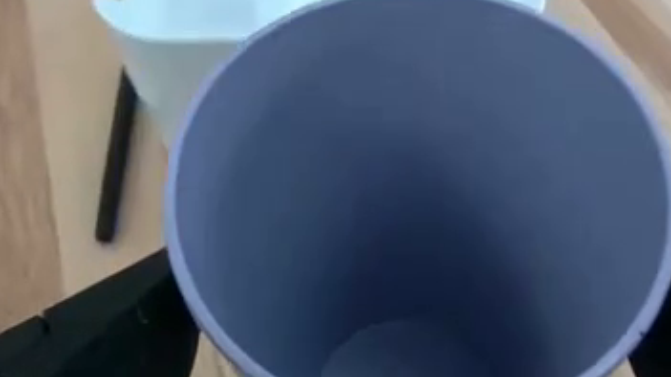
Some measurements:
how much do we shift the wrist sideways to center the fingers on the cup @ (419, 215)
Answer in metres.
0.006 meters to the right to line up with the cup @ (419, 215).
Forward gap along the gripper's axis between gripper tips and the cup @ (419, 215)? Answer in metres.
0.039 meters in the pointing direction.
